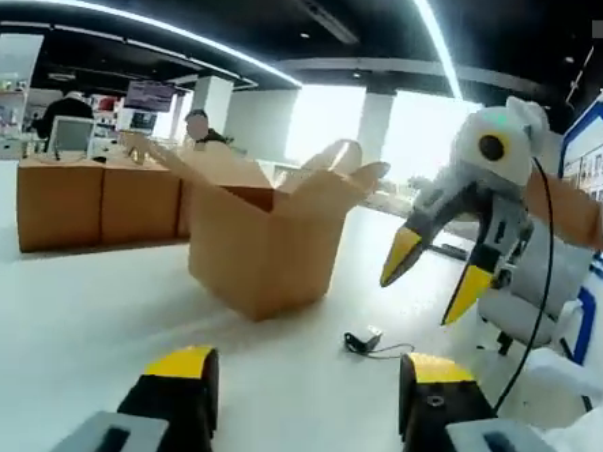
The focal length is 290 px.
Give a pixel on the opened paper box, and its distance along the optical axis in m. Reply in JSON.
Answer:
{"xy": [267, 238], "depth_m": 0.181}

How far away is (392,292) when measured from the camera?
308 mm

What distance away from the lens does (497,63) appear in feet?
8.433

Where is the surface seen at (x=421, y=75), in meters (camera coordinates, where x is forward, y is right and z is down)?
(3.881, 1.929, -2.414)

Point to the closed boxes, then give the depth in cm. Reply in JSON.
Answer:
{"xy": [108, 203], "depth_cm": 24.3}

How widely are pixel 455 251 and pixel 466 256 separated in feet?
0.094

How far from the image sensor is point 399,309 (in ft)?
0.879

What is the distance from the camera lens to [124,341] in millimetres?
138

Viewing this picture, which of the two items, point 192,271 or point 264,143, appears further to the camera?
point 264,143

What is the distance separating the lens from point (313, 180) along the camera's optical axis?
0.502 ft

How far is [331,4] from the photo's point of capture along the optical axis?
8.222 ft

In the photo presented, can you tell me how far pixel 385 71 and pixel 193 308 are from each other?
4889mm

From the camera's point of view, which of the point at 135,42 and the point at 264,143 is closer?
the point at 135,42

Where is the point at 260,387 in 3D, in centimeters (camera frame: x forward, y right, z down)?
(13.8, -2.2, 8.8)

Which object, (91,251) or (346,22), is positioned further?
(346,22)

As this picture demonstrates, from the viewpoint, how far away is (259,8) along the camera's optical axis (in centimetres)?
273.9

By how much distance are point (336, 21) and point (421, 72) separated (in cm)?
145.7

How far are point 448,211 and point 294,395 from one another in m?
0.180

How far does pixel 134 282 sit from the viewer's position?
204 millimetres
